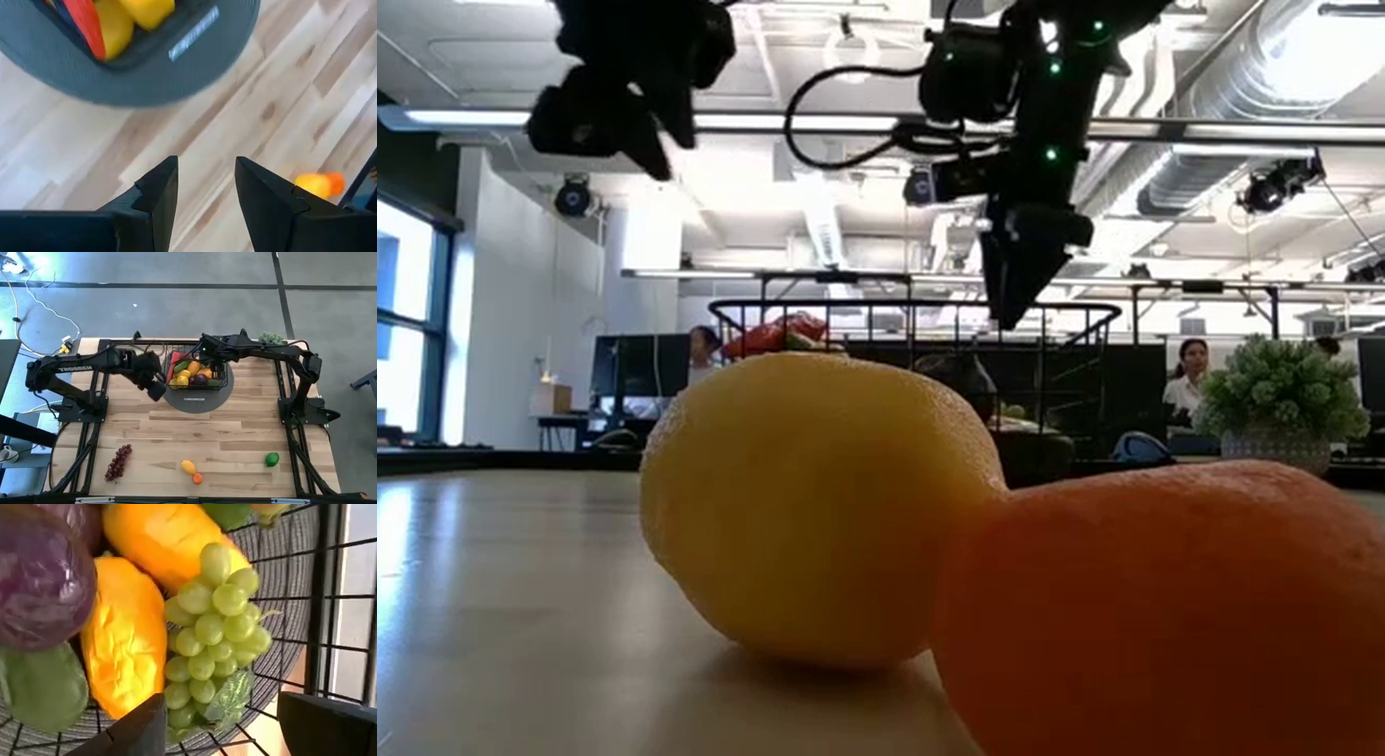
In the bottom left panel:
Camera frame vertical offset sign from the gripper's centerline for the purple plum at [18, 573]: up
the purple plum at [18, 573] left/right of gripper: left
